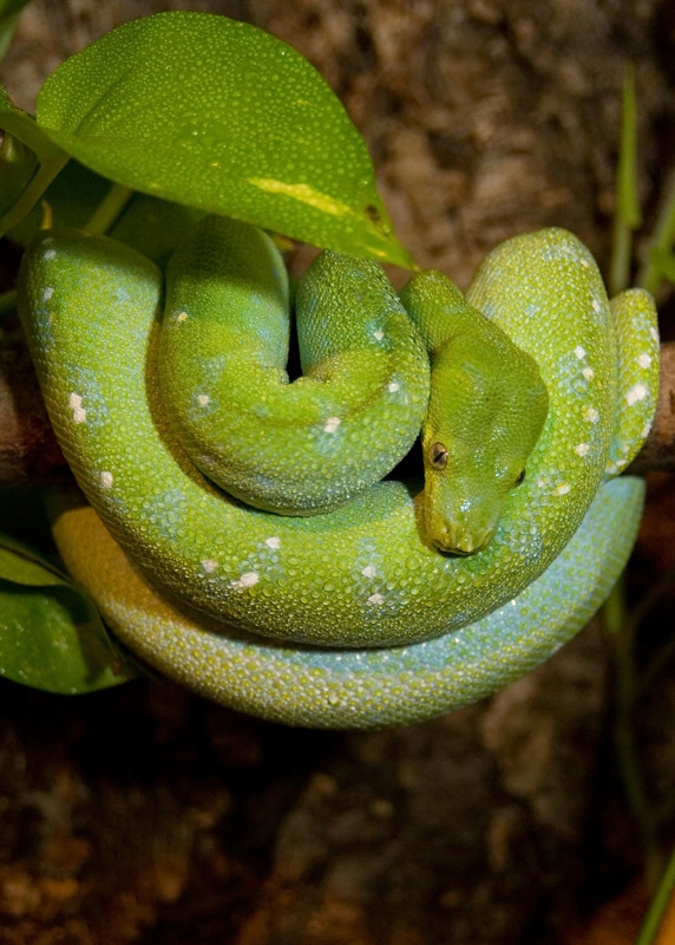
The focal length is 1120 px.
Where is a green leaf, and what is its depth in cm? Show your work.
Location: (221, 128)
Endpoints: (65, 64), (408, 259)
Size in pixels = √((408 - 65)² + (259 - 64)²) = 395 px
Physical size ≈ 9.5 cm
Distance = focal length · physical size / size in pixels = 1120 · 9.5 / 395 = 26.9 cm
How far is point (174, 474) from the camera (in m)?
0.32
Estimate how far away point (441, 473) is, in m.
0.32
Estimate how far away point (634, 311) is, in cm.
37.2
